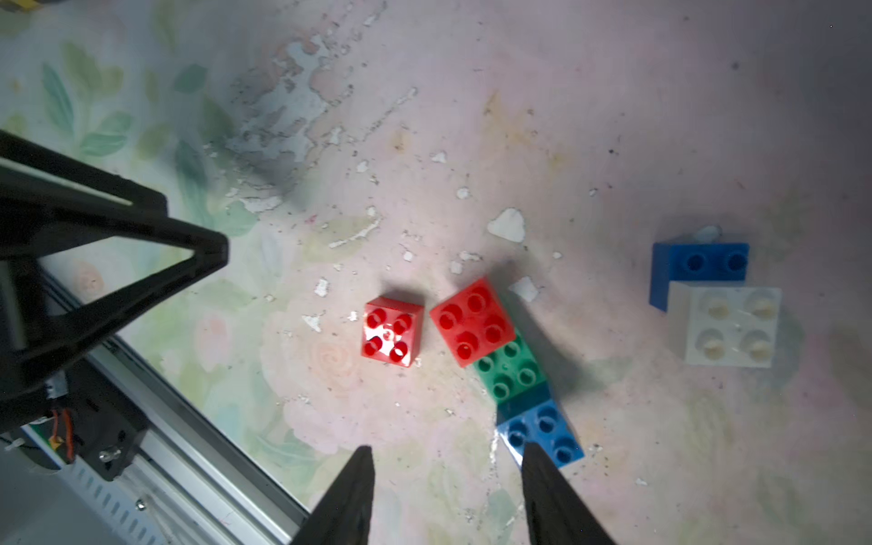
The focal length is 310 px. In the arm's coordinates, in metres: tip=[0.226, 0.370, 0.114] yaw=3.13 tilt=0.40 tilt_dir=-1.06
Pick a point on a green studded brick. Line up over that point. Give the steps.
Green studded brick: at (510, 371)
Going straight down, the gripper lands at: (467, 367)
Error right in the picture ~ 0.022 m
Error up in the picture ~ -0.004 m
Picture right, in the arm's axes = (cos(yaw), sin(yaw)) = (cos(3.13), sin(3.13)) = (-1.000, 0.012)
Picture up, in the arm's axes = (-sin(yaw), cos(yaw)) = (-0.012, -1.000)
Move = error right * picture right + error up * picture up = 0.022 * (-1.000, 0.012) + (-0.004) * (-0.012, -1.000) = (-0.022, 0.004) m
Goal = tip + move = (0.226, 0.370) + (-0.022, 0.004) = (0.204, 0.374) m
Distance to move = sqrt((-0.022)**2 + 0.004**2) = 0.022 m
Lined up before the move (within 0.02 m)? 0.022 >= 0.02, so no
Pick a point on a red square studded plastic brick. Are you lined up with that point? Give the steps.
Red square studded plastic brick: at (473, 324)
Going straight down, the gripper lands at: (467, 367)
Error right in the picture ~ 0.003 m
Error up in the picture ~ 0.022 m
Picture right, in the arm's axes = (cos(yaw), sin(yaw)) = (cos(3.13), sin(3.13)) = (-1.000, 0.012)
Picture up, in the arm's axes = (-sin(yaw), cos(yaw)) = (-0.012, -1.000)
Move = error right * picture right + error up * picture up = 0.003 * (-1.000, 0.012) + 0.022 * (-0.012, -1.000) = (-0.003, -0.022) m
Goal = tip + move = (0.226, 0.370) + (-0.003, -0.022) = (0.223, 0.348) m
Distance to move = sqrt((-0.003)**2 + (-0.022)**2) = 0.022 m
Lined up (within 0.02 m)? 0.022 >= 0.02, so no
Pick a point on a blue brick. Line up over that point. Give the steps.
Blue brick: at (679, 262)
Going straight down, the gripper lands at: (467, 367)
Error right in the picture ~ 0.098 m
Error up in the picture ~ 0.054 m
Picture right, in the arm's axes = (cos(yaw), sin(yaw)) = (cos(3.13), sin(3.13)) = (-1.000, 0.012)
Picture up, in the arm's axes = (-sin(yaw), cos(yaw)) = (-0.012, -1.000)
Move = error right * picture right + error up * picture up = 0.098 * (-1.000, 0.012) + 0.054 * (-0.012, -1.000) = (-0.099, -0.053) m
Goal = tip + move = (0.226, 0.370) + (-0.099, -0.053) = (0.127, 0.317) m
Distance to move = sqrt((-0.099)**2 + (-0.053)**2) = 0.112 m
Lined up before the move (within 0.02 m)? 0.112 >= 0.02, so no
